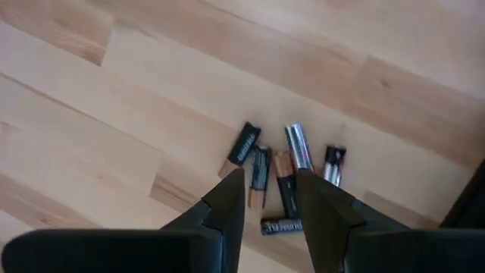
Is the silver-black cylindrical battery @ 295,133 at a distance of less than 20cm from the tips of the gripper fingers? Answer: yes
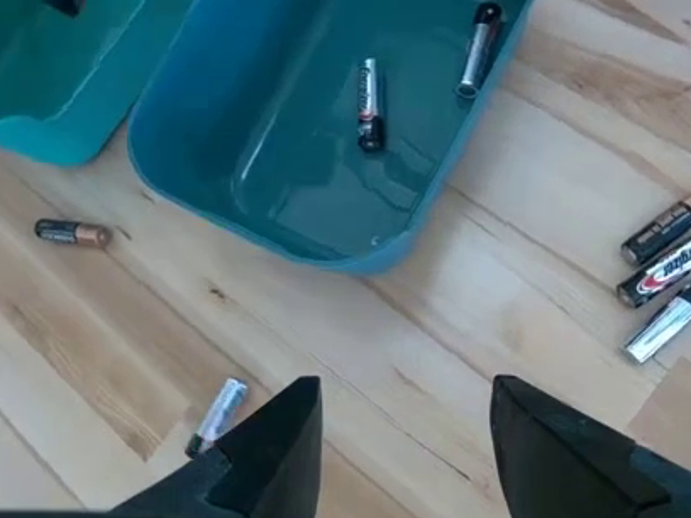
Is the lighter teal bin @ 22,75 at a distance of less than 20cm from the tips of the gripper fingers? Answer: no
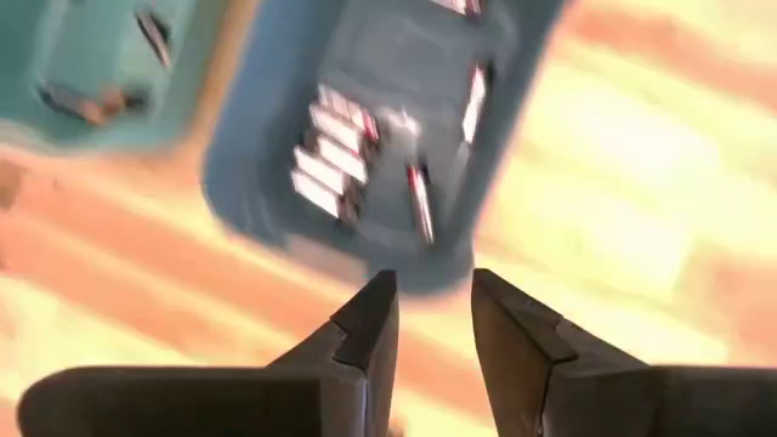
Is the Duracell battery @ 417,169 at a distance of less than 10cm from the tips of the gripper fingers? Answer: no
